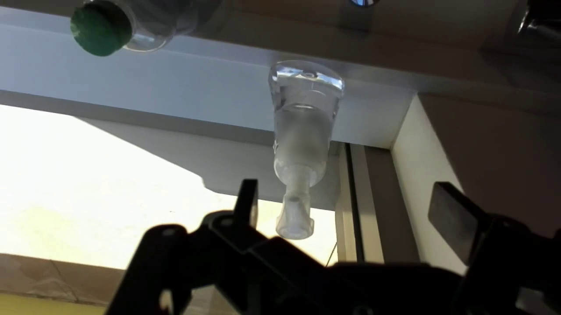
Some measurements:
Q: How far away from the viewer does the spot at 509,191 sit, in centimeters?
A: about 24.3 cm
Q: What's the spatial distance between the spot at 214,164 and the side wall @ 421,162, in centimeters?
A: about 42.7 cm
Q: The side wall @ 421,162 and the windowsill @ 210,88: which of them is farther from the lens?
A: the windowsill
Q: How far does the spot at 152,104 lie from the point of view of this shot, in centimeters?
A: about 38.5 cm
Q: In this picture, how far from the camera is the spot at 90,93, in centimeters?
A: about 38.2 cm
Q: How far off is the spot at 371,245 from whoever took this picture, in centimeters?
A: about 32.3 cm
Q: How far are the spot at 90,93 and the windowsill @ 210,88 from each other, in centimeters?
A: about 14.8 cm
